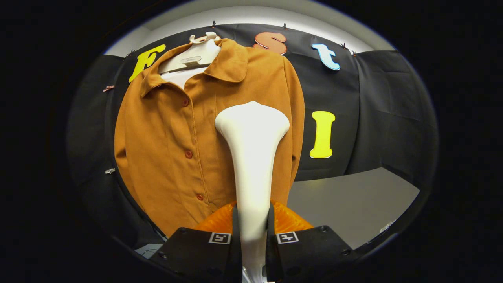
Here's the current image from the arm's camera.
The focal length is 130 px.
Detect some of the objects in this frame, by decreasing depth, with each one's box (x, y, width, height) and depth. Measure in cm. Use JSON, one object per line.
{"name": "yellow letter I", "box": [310, 111, 25, 47], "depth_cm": 63.7}
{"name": "brown button-up shirt", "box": [114, 38, 191, 199], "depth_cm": 19.3}

